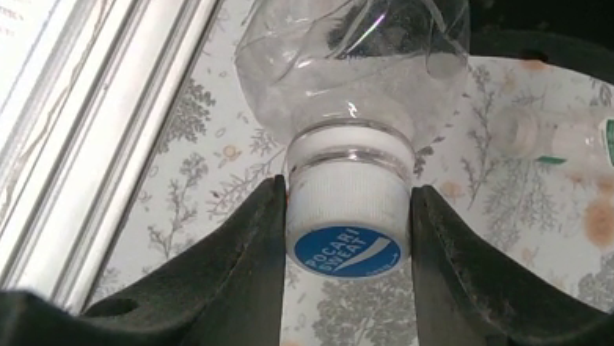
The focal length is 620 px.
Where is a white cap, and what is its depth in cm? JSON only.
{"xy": [349, 202], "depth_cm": 13.3}
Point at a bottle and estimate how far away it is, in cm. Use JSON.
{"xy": [594, 142], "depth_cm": 49.1}
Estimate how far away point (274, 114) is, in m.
0.17
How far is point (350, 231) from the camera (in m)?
0.13
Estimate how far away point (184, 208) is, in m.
0.41
